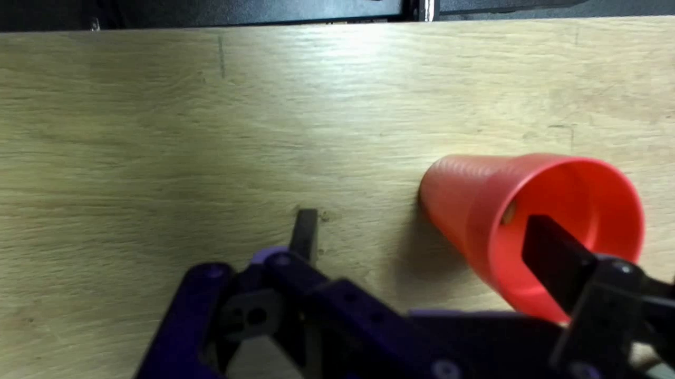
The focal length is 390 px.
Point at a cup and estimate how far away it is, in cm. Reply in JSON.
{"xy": [461, 192], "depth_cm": 20.2}
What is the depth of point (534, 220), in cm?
15.4
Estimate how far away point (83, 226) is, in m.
0.24
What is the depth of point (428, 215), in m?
0.27
